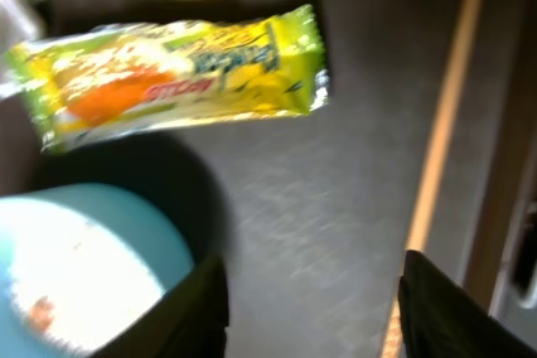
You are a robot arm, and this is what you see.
Input: In the wrist camera, up or down from the end effector centerline, how far is the green-and-yellow wrapper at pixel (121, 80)? Round it.
Output: up 2 cm
Input: For alignment with the green-and-yellow wrapper, would you move the gripper left or right?
Output: left
Input: What's the distance from my viewpoint to the green-and-yellow wrapper? Round it.
Output: approximately 18 cm
